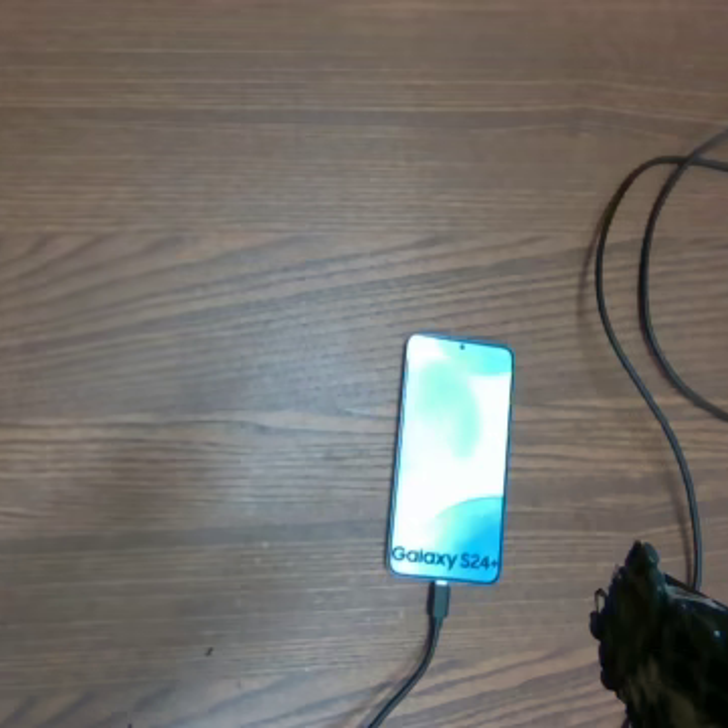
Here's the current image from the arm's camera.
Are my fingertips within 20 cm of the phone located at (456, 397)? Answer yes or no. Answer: no
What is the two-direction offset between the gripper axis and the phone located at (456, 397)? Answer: right 10.0 cm and down 14.1 cm
